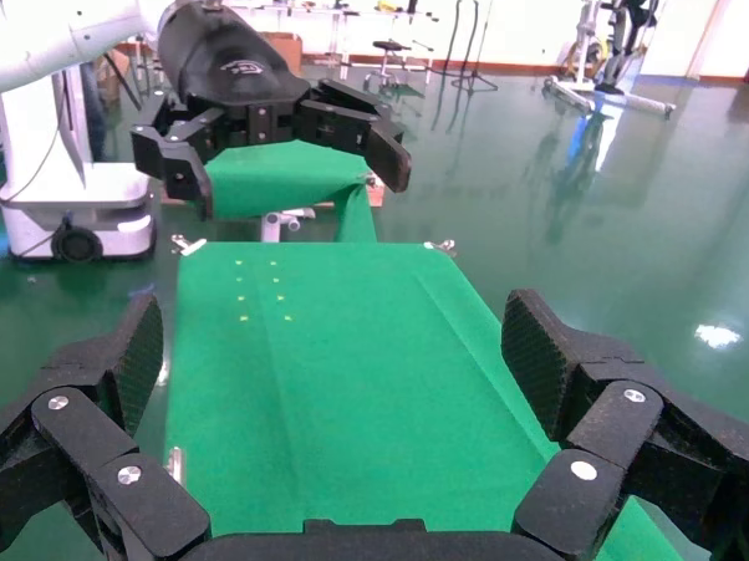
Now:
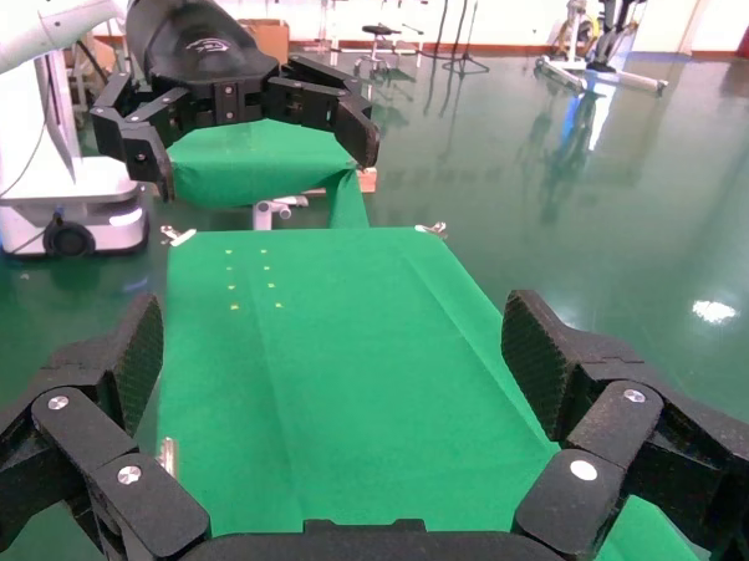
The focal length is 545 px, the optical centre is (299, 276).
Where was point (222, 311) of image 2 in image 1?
[231, 322]
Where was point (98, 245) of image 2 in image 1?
[106, 251]
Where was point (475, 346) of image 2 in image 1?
[483, 365]
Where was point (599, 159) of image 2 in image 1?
[604, 180]
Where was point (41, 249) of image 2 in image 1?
[49, 253]
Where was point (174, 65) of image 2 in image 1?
[209, 85]
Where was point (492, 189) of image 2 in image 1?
[498, 207]
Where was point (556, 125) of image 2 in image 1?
[563, 144]
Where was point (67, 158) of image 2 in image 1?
[79, 163]
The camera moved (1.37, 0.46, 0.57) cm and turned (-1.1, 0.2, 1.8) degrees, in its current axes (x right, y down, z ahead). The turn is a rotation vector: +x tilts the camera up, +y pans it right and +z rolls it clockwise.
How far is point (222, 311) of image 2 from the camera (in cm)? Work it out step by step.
Same point in image 1: (231, 322)
Lens distortion: small
With the camera's turn undone = (231, 322) rotated by (1.1, -0.2, -1.8) degrees = (230, 314)
Disparity in x = 230 - 222 = 8 px, too small to triangulate
Depth by eye ≈ 88.8 cm
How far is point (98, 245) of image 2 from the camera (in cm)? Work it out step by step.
Same point in image 1: (106, 251)
Lens distortion: small
With the camera's turn undone = (106, 251) rotated by (1.1, -0.2, -1.8) degrees = (103, 247)
Disparity in x = 103 - 98 = 5 px, too small to triangulate
Depth by eye ≈ 195.8 cm
